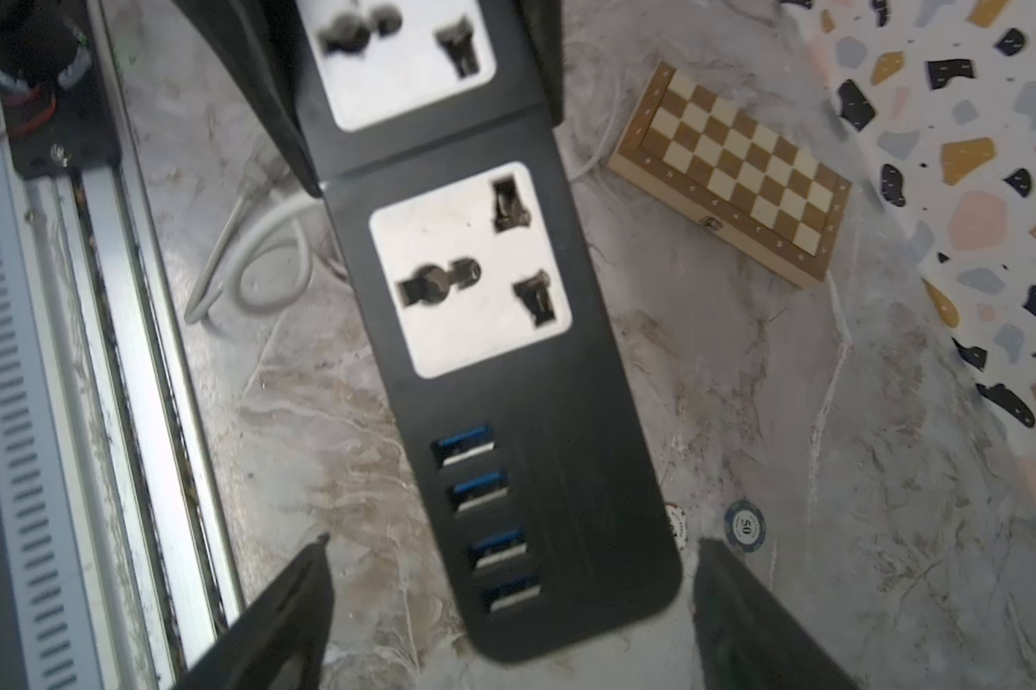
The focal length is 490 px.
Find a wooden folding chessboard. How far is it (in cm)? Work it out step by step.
Pixel: (730, 176)
Edges: (635, 112), (837, 239)
Apparent size = √((837 - 635)² + (239 - 112)²) = 239 px
Physical size ≈ 24.1 cm
Depth = focal length · physical size / apparent size = 490 · 24.1 / 239 = 49.4 cm
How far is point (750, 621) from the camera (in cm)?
7.3
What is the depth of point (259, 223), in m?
0.424
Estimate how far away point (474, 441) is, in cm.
9.3
